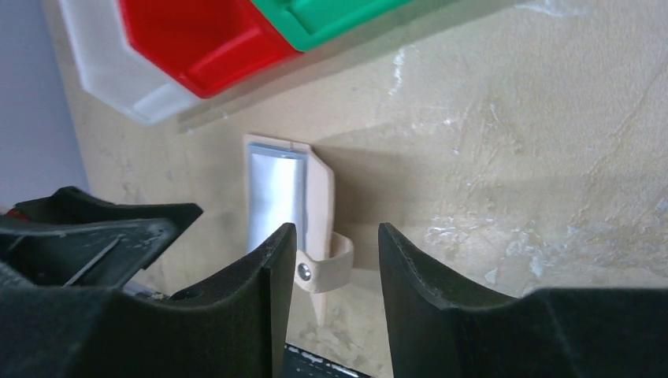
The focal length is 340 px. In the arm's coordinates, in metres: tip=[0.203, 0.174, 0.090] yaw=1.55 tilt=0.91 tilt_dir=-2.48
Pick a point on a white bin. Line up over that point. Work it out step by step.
White bin: pixel (121, 78)
Spot straight below the gripper: (423, 194)
Error right in the image ≈ -0.308 m
Error up in the image ≈ 0.085 m
Image right, in the arm's axes = (cos(yaw), sin(yaw)) = (cos(1.55), sin(1.55)) = (0.021, 1.000)
Image up, in the arm's axes = (-sin(yaw), cos(yaw)) = (-1.000, 0.021)
Move = error right × image right + error up × image up = -0.308 × (0.021, 1.000) + 0.085 × (-1.000, 0.021) = (-0.091, -0.306) m
New position = tip + move = (0.203, 0.174) + (-0.091, -0.306) = (0.112, -0.132) m
Length of the move = √((-0.091)² + (-0.306)²) = 0.319 m
Already lined up (within 0.02 m)? 0.319 ≥ 0.02, so no
